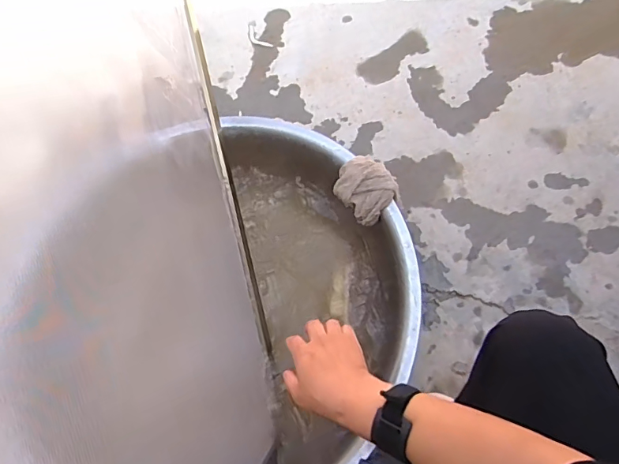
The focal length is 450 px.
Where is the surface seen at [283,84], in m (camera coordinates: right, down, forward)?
(-0.064, -0.380, 1.146)

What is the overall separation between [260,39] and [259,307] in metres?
0.79

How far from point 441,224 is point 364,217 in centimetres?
23.6

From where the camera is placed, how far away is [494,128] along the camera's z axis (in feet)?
3.25

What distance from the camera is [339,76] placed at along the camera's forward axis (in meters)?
1.12

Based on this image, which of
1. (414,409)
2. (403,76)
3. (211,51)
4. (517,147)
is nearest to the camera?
(414,409)

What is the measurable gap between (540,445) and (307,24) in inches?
45.60

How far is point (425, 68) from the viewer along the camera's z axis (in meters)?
1.10

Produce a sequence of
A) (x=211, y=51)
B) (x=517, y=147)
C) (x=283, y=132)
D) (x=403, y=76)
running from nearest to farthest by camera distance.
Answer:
(x=283, y=132) → (x=517, y=147) → (x=403, y=76) → (x=211, y=51)

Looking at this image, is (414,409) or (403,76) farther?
(403,76)

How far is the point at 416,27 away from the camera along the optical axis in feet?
3.80

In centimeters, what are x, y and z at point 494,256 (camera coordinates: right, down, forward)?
(36.7, 4.9, 86.6)

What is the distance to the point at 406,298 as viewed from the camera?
2.267 feet

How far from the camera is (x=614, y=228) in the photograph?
849 mm

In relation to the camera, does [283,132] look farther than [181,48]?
Yes

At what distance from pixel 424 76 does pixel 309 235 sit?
0.54 meters

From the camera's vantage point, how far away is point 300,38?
1201 millimetres

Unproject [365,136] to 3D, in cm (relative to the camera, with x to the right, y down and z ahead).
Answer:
(13.4, -22.6, 103.8)

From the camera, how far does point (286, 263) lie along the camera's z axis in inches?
34.20

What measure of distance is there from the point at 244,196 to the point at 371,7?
2.322ft

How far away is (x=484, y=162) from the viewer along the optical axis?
37.42 inches

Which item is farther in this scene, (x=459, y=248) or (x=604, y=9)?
(x=604, y=9)

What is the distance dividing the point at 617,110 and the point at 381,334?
29.63 inches
